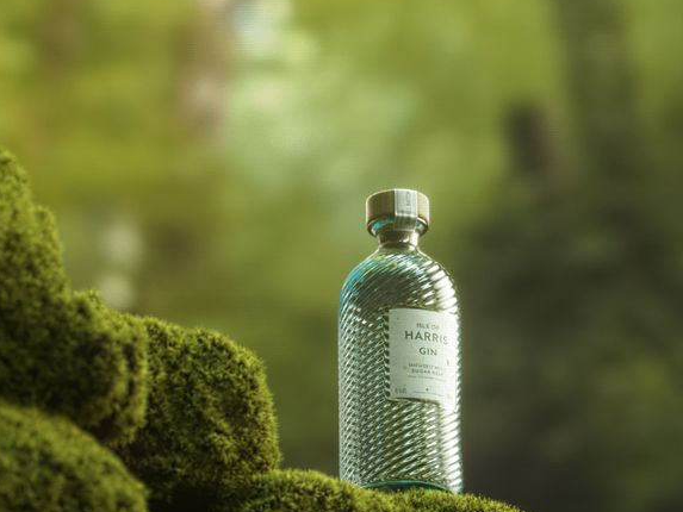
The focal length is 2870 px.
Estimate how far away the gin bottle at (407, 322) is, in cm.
199.7
